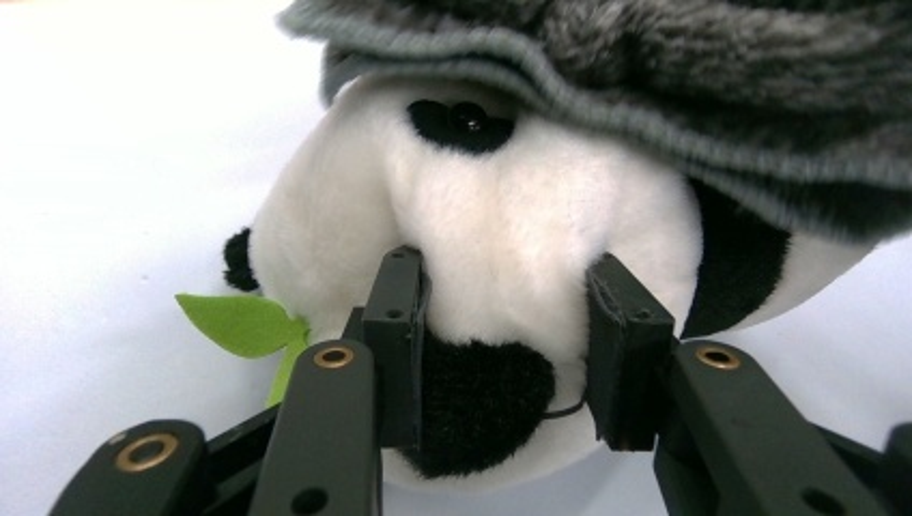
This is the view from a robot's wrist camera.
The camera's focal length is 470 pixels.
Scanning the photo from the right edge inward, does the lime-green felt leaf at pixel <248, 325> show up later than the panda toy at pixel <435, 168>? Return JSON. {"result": "yes"}
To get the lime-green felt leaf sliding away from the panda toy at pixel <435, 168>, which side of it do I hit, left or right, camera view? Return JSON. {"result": "right"}
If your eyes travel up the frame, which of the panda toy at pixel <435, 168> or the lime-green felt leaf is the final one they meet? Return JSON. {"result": "the panda toy"}
